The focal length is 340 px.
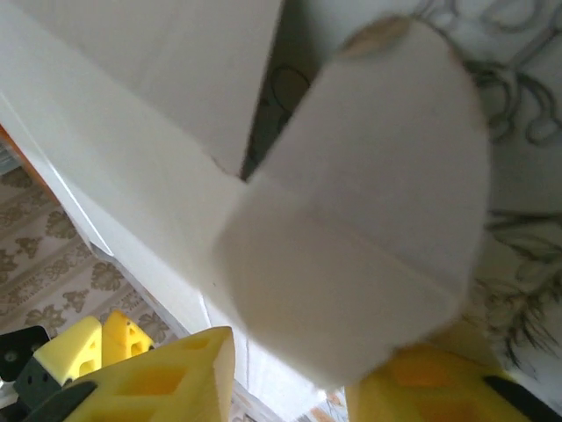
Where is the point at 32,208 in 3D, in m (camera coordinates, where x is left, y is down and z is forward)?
(0.513, -0.004, 0.691)

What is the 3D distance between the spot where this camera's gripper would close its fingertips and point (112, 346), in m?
0.225

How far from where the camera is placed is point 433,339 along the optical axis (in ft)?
0.243

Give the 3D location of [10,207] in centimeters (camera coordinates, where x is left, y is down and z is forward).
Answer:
(54.8, -0.7, 67.9)

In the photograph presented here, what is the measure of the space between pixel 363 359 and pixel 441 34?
0.187 feet

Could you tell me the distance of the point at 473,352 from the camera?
0.068 m

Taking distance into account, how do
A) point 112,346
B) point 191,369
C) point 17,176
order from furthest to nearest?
1. point 17,176
2. point 112,346
3. point 191,369

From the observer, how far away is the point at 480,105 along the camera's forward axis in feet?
0.126

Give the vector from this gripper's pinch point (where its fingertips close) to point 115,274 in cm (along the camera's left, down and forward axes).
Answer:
(34.8, 9.6, 61.0)

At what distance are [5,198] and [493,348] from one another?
86.2 cm

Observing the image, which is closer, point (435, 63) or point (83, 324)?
point (435, 63)

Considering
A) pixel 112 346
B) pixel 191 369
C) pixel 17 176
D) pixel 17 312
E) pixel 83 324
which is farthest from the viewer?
pixel 17 176

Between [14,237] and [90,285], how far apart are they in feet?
0.564

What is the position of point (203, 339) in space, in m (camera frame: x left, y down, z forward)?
(0.019, 0.031, 0.081)

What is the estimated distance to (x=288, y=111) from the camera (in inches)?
2.44

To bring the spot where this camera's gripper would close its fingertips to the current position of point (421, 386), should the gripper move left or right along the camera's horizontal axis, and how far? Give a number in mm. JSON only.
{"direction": "right", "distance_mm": 25}

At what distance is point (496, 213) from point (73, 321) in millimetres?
775

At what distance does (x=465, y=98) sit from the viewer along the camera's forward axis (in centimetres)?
3.8

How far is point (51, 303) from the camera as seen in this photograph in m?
0.650

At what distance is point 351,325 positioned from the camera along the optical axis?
67 mm

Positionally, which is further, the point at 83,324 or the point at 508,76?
the point at 83,324

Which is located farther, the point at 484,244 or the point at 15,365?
the point at 15,365

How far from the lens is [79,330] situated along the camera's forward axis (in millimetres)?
228

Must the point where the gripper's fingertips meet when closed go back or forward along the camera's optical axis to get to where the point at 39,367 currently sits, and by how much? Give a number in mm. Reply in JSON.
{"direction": "forward", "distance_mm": 123}

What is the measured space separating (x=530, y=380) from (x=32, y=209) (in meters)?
0.842

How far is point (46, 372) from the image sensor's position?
21.3 cm

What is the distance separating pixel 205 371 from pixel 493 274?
54 millimetres
